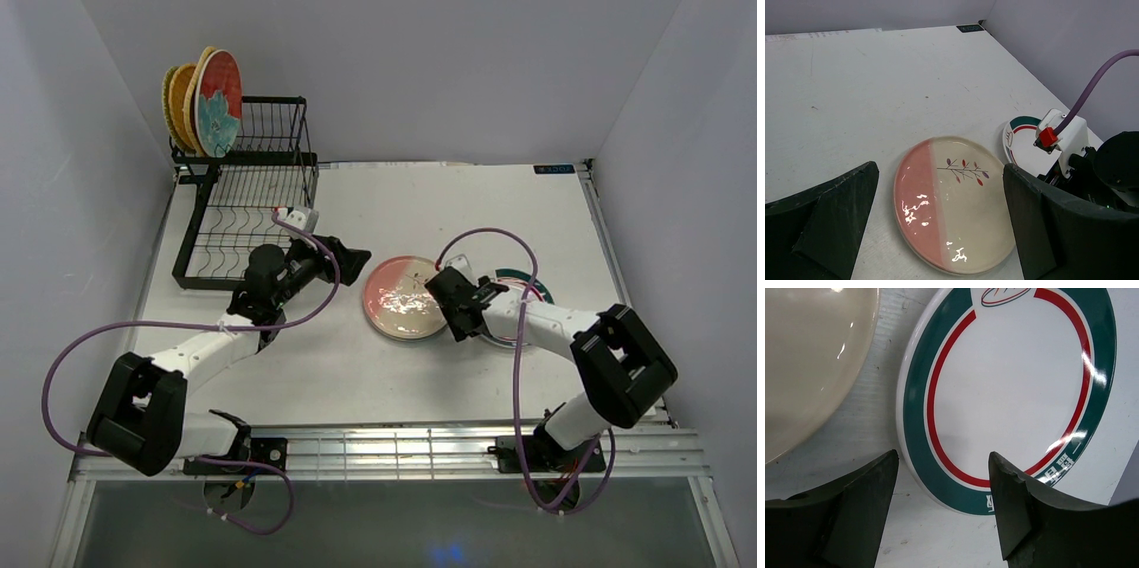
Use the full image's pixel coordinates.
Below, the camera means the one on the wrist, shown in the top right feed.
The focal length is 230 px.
The along-axis distance from the fingertips to the pink plate near (952, 216) works out to 4.4 cm.
The pink plate near (952, 216) is positioned to the gripper's right.
